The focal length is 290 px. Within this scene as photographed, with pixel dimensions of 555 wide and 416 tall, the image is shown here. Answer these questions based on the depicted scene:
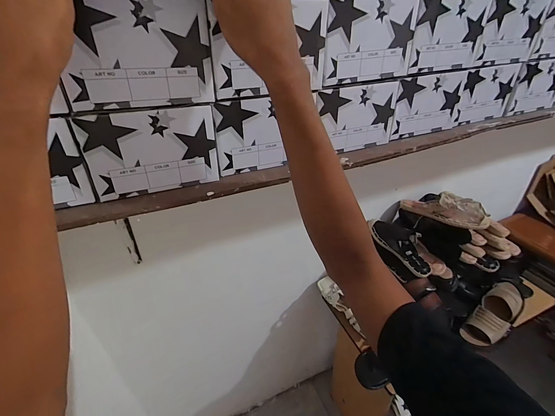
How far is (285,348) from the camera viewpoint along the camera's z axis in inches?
61.91

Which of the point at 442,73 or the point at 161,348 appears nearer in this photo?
the point at 442,73

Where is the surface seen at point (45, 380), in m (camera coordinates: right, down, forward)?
(-0.177, 0.132, 0.218)

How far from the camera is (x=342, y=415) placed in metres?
1.30

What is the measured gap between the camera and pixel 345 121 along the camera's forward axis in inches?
17.26

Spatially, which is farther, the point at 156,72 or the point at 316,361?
the point at 316,361

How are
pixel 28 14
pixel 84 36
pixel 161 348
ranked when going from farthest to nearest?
pixel 161 348, pixel 84 36, pixel 28 14

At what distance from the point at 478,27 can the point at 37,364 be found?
2.211 feet

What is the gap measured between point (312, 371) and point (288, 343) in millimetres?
188

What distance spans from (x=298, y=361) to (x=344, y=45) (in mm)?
1577

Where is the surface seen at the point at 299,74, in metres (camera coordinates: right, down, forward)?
(0.021, -0.124, 0.266)

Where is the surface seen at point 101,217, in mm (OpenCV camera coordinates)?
(-196, 10, 319)

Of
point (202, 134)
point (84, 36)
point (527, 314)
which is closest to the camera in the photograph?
point (84, 36)

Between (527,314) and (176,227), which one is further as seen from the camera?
(176,227)

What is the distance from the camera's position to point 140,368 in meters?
1.34

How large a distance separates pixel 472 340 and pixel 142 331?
4.521ft

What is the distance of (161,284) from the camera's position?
151.2 centimetres

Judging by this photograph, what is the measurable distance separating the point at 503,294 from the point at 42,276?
46.71 inches

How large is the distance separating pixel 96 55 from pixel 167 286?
1.44m

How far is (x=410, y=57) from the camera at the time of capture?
16.72 inches

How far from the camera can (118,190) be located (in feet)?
1.13

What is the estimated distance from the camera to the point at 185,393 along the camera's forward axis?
1391 millimetres

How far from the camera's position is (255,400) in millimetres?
1448
